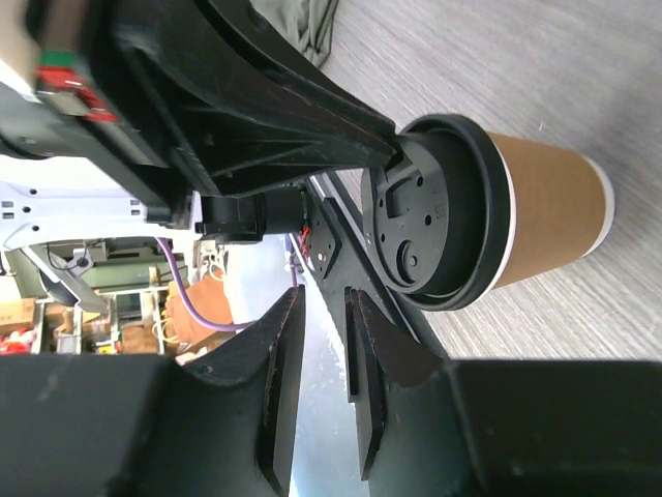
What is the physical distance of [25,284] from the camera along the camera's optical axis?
3.615 meters

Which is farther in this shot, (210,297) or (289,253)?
(210,297)

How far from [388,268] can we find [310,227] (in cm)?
33.4

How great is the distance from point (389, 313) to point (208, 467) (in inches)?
13.81

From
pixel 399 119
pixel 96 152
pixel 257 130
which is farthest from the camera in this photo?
pixel 399 119

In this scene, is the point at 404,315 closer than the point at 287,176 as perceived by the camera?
No

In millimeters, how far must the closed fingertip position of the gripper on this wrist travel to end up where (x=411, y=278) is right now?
52

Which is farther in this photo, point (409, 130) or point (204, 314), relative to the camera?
point (204, 314)

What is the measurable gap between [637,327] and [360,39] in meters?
0.344

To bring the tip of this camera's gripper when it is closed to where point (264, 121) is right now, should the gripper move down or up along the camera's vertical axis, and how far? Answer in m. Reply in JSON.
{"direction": "up", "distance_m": 0.060}

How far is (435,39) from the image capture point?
1.005ft

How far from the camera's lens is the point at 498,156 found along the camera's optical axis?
15.0 centimetres

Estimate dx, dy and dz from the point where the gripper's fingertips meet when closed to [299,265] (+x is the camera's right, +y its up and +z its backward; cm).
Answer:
(-4.5, -0.7, -44.0)

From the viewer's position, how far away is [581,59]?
8.24 inches

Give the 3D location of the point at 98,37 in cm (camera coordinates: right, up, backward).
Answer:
(-5.2, 4.7, -9.0)

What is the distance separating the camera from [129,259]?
4170 millimetres

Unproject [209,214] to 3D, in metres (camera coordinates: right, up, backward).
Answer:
(-0.136, 0.037, -0.448)

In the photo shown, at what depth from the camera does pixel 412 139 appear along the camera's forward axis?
0.551 ft

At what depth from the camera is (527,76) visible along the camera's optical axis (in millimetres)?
239

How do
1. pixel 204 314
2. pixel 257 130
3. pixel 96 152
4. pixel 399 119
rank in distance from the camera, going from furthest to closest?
1. pixel 204 314
2. pixel 399 119
3. pixel 257 130
4. pixel 96 152

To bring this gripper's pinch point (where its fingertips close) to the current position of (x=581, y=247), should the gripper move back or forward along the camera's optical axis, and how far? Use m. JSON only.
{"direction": "forward", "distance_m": 0.041}

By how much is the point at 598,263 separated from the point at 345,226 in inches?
11.19

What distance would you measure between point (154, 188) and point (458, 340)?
245 millimetres

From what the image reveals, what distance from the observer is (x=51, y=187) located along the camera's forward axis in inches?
14.83

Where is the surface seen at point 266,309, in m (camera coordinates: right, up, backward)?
(-0.125, -0.115, -0.767)

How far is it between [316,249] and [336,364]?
14.6 centimetres

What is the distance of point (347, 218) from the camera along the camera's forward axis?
1.516 ft
